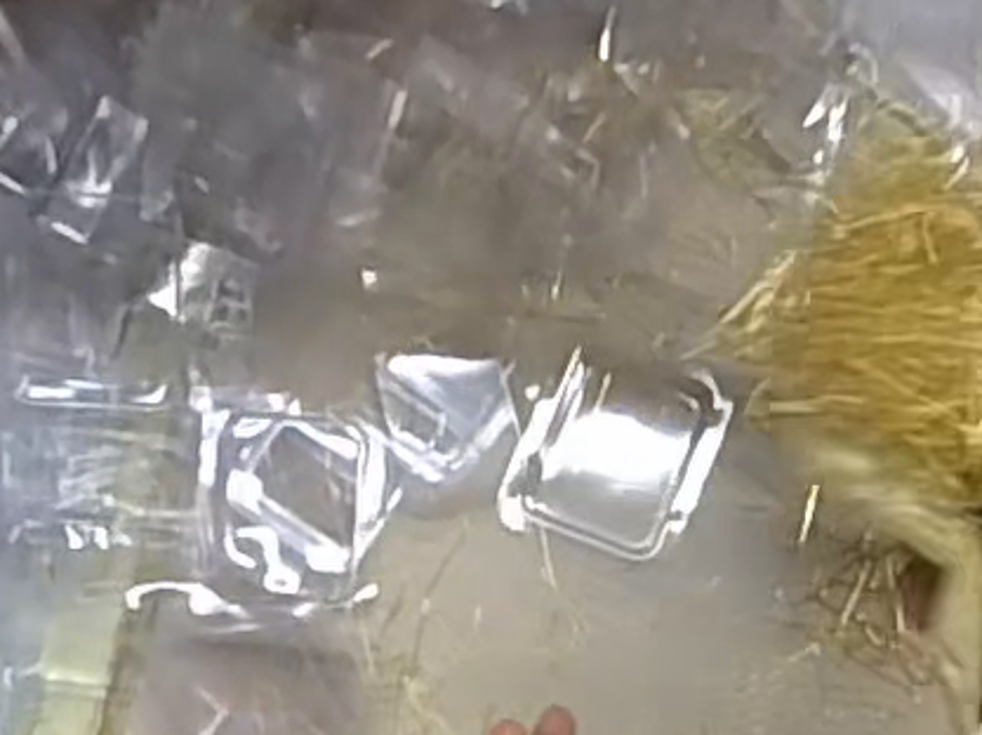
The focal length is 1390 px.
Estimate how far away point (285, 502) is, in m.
0.550
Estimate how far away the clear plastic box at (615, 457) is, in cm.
57.4
